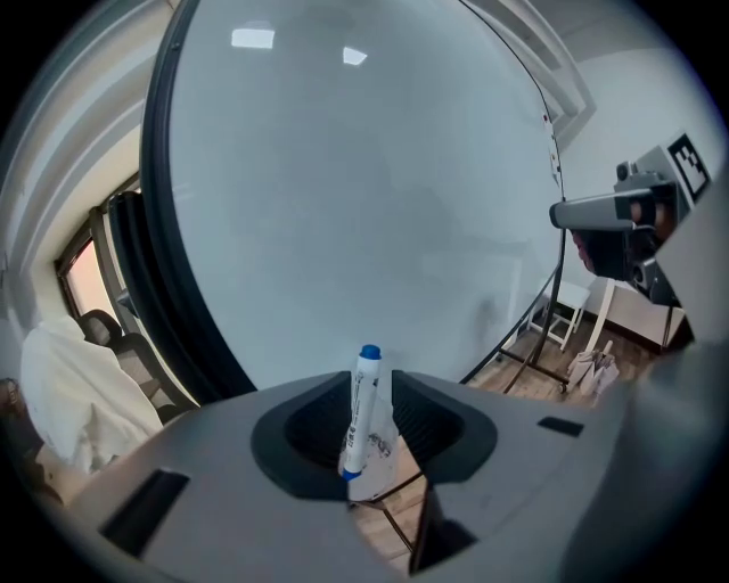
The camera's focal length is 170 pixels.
Operator: Point column 286, row 193 vs point column 416, row 277, which is nearer the lens?
A) point column 286, row 193
B) point column 416, row 277
Robot: A
Operator: Does point column 283, row 296 lie beyond 7 in of the camera?
A) Yes
B) No
Robot: B
Operator: Need the closer of point column 297, row 355 and point column 310, row 170 to the camera.
A) point column 310, row 170
B) point column 297, row 355
Robot: A
